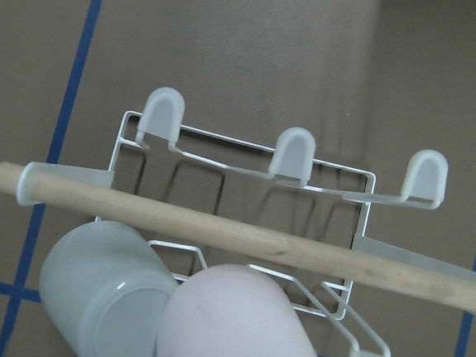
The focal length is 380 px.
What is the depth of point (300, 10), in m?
0.354
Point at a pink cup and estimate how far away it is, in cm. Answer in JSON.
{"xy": [237, 322], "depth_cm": 14.4}
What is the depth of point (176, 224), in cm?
17.1
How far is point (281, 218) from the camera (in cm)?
34.5
